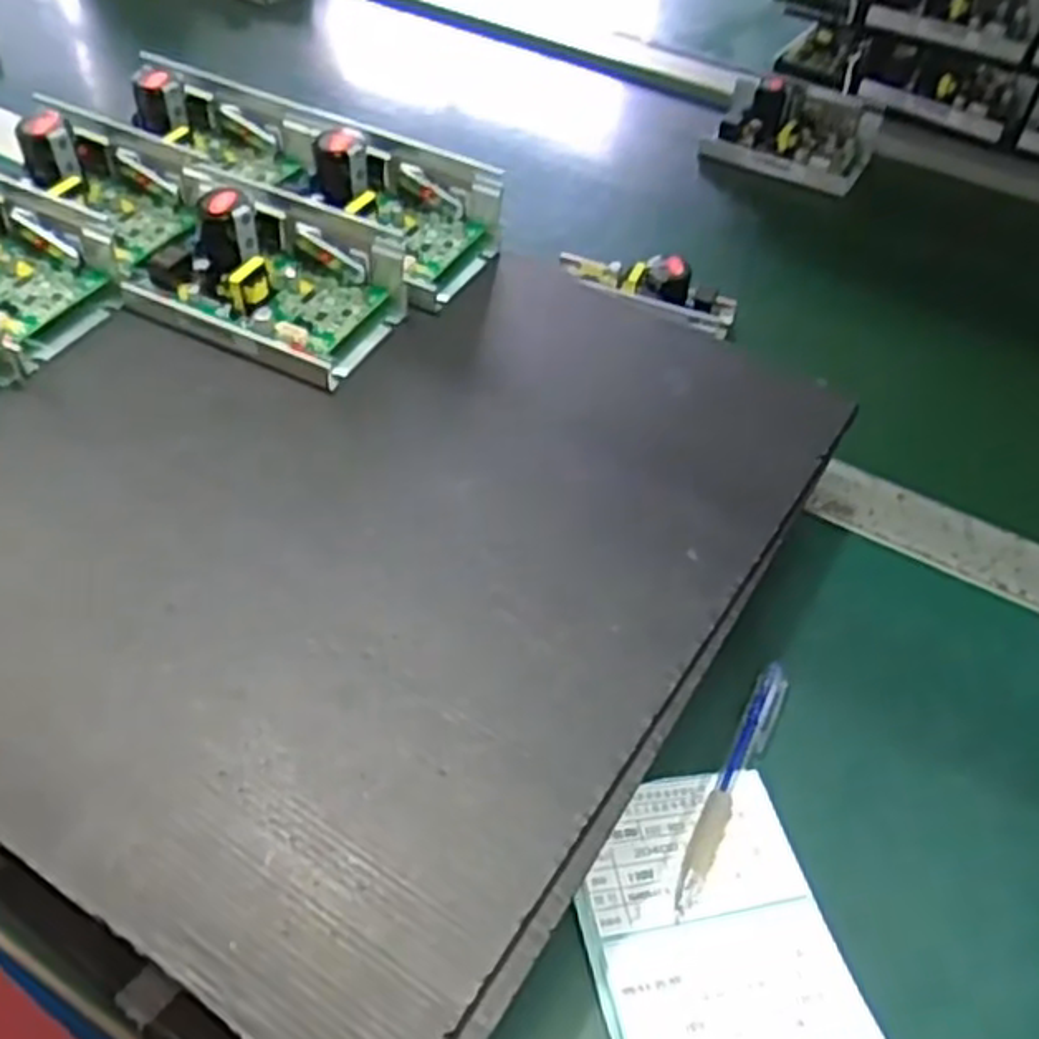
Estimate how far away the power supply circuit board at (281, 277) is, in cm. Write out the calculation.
Endpoints: (164, 244), (390, 335)
Actual size ≈ 12.7 cm
Size in the image = √((390 - 164)² + (335 - 244)²) = 244 px
Focal length ≈ 990 px
Depth = focal length × actual size / size in the image = 990 × 12.7 / 244 = 51.5 cm
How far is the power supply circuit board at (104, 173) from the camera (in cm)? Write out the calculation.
Endpoints: (37, 97), (188, 236)
Actual size ≈ 11.3 cm
Size in the image = √((188 - 37)² + (236 - 97)²) = 205 px
Depth = focal length × actual size / size in the image = 990 × 11.3 / 205 = 54.6 cm
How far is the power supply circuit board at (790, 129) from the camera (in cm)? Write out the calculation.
Endpoints: (723, 115), (870, 160)
Actual size ≈ 12.9 cm
Size in the image = √((870 - 723)² + (160 - 115)²) = 154 px
Depth = focal length × actual size / size in the image = 990 × 12.9 / 154 = 82.9 cm
